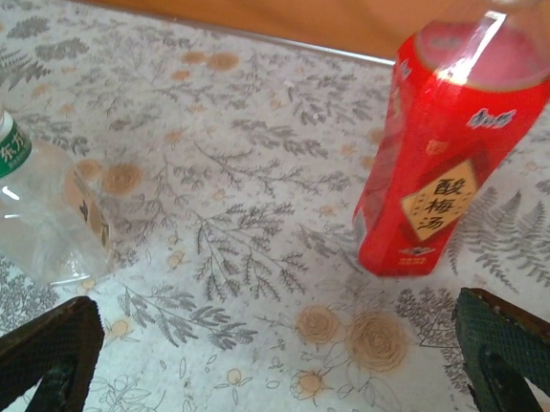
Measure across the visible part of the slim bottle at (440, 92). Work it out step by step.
Real span ≈ 6.5 cm
Opposite edges: (397, 62), (516, 144)
Apparent span = √((516 − 397)² + (144 − 62)²) = 145 px
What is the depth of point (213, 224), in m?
0.31
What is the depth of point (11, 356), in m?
0.06
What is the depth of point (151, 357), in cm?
24.9
